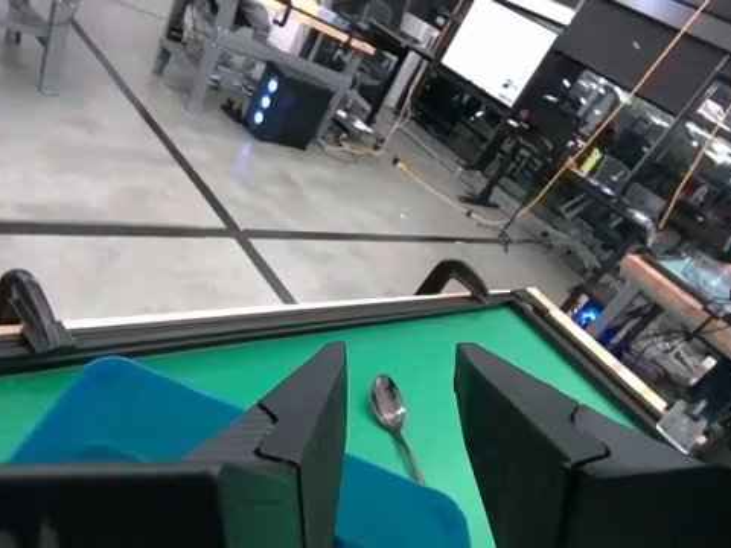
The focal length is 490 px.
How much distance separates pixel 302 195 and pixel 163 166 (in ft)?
2.621

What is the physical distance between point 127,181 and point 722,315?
7.754 ft

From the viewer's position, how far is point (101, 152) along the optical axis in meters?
2.161

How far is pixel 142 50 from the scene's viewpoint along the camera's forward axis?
3.459 m

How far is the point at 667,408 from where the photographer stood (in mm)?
785

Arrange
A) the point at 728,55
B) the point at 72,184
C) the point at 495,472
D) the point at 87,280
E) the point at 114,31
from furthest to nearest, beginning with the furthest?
the point at 728,55
the point at 114,31
the point at 72,184
the point at 87,280
the point at 495,472

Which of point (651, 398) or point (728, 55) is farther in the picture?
point (728, 55)

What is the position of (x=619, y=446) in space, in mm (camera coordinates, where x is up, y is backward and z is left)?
(-22, -62, -32)

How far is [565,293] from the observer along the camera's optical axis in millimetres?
3757

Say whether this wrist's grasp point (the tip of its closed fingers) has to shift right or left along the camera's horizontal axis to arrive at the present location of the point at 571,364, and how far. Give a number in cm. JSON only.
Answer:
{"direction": "right", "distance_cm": 31.7}

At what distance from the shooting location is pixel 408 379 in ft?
1.754

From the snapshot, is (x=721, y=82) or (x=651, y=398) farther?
(x=721, y=82)

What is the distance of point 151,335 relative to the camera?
0.388 metres

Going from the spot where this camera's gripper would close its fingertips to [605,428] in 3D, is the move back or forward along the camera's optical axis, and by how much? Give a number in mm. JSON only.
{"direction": "back", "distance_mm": 42}

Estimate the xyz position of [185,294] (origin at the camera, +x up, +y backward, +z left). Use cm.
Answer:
(-7.1, -170.0, 62.7)

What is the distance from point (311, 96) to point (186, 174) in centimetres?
117.9

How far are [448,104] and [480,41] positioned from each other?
67.5 cm

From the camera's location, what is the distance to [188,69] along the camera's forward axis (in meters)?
3.419

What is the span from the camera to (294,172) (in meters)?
3.078

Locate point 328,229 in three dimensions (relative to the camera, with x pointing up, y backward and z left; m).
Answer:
(0.244, -2.683, 0.204)

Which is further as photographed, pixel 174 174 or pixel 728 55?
pixel 728 55

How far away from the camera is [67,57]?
2.794 m

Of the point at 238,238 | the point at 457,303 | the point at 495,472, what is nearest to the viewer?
the point at 495,472

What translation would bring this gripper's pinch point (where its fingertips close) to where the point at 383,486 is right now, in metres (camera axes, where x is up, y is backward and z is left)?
(-0.125, -0.226, -0.004)

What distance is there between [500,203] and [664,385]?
2.477 meters

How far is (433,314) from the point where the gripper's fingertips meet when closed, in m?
0.581

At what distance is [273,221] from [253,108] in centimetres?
114.7
